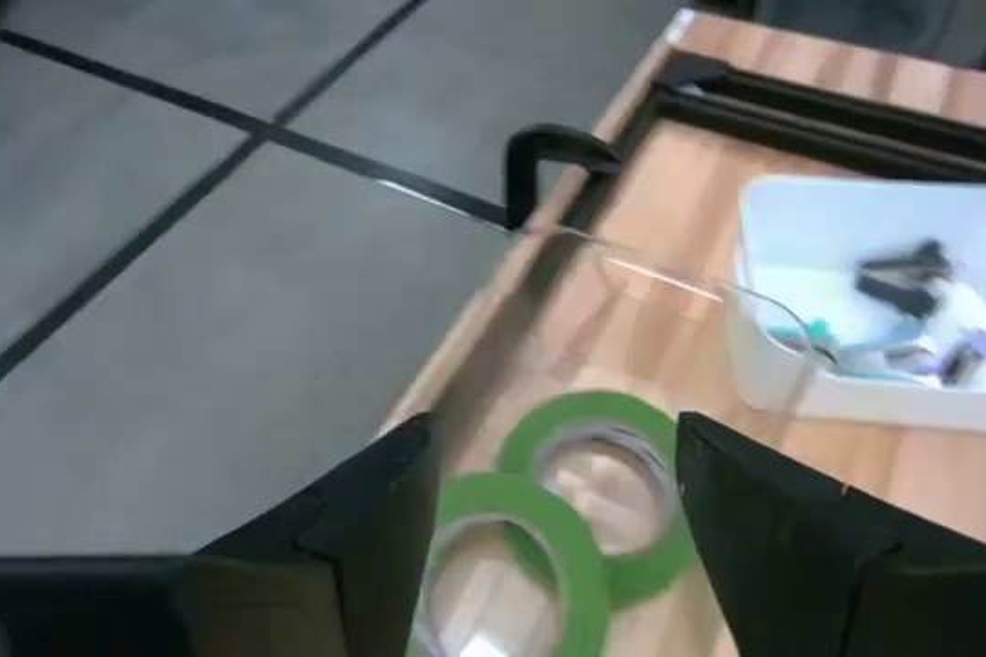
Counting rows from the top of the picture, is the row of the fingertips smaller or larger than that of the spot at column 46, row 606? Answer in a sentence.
The row number is smaller for the fingertips.

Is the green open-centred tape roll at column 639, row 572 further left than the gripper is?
No.

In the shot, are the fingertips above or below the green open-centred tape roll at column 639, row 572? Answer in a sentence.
In the shot, the fingertips are above the green open-centred tape roll at column 639, row 572.

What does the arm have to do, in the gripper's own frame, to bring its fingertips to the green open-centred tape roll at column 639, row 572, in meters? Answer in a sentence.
Shift 0.059 metres to the right, 0.168 metres down and 0.152 metres forward.

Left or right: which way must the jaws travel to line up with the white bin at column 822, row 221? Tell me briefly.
My answer: right.

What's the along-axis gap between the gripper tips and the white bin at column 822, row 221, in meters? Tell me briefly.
0.304 metres in the pointing direction.

